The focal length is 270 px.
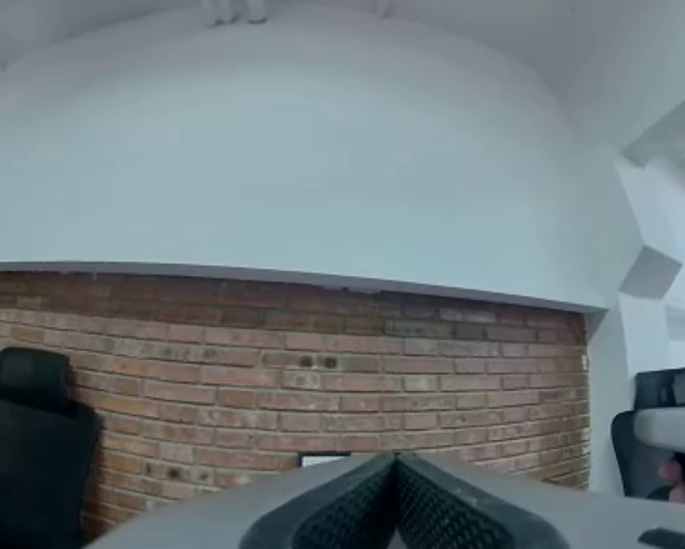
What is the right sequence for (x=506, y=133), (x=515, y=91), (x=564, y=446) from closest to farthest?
(x=564, y=446), (x=506, y=133), (x=515, y=91)

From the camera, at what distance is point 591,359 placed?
82.5cm

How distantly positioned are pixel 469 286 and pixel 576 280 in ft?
1.632

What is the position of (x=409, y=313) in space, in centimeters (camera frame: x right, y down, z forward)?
(21.5, 12.3, 85.4)

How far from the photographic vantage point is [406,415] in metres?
0.734

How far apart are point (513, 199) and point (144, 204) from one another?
123.9 centimetres

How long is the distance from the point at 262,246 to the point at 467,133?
891 mm

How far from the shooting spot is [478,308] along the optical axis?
87.8 centimetres

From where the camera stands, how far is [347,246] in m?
0.769

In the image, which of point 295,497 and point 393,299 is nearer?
point 295,497

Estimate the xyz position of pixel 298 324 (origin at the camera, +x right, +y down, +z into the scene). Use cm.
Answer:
(-13.3, 14.8, 82.0)

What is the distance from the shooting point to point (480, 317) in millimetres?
866

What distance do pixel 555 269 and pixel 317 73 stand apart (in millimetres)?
1215

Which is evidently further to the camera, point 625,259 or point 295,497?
point 625,259

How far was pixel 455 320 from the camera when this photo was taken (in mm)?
855

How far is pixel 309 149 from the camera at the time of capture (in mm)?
891

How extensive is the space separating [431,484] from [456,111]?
4.296 ft

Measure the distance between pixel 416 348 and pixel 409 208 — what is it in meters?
0.440

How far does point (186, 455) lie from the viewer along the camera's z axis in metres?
0.654

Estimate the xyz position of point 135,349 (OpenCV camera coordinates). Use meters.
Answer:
(-0.658, 0.210, 0.759)

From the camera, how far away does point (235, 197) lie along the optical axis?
809mm

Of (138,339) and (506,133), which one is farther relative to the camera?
(506,133)

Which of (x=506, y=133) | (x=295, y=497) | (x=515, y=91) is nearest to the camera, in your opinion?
(x=295, y=497)
